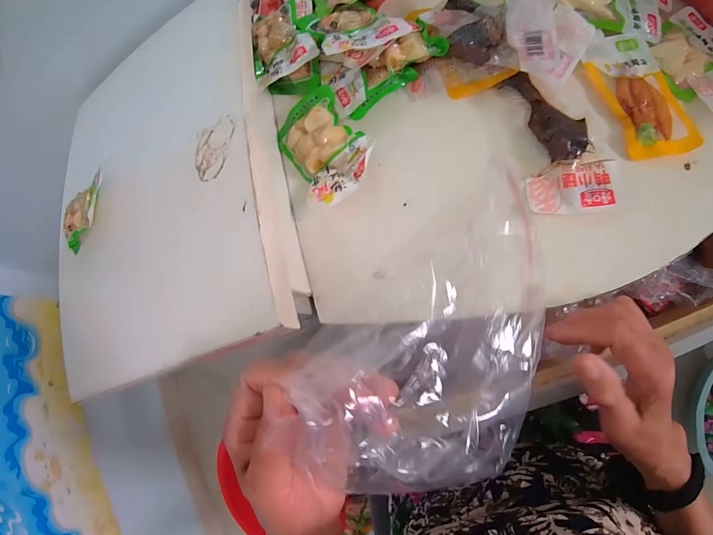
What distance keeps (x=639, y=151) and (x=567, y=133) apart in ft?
0.230

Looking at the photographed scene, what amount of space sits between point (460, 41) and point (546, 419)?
424 mm

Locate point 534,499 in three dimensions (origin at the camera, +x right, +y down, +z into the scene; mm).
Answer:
(167, 224, 287)

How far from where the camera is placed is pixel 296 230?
35.1cm

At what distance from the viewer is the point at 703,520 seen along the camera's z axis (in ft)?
0.545

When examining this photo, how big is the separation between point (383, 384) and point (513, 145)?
0.764 ft

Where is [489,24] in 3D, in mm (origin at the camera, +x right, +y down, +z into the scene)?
(104, -211, 261)

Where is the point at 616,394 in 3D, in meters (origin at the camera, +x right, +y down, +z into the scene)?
(0.161, 0.078, 0.187)

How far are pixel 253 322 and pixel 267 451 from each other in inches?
3.70

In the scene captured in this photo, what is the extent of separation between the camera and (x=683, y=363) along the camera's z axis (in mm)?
660

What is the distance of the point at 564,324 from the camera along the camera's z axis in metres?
0.238

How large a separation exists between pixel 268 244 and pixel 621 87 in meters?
0.332

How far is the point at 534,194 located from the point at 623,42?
20.3cm

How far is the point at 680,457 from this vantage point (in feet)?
0.618

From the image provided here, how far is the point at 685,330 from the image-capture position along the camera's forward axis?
0.876 feet

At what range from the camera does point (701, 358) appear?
0.626 m

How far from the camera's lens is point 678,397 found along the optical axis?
0.687m

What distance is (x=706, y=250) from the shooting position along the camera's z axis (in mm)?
288
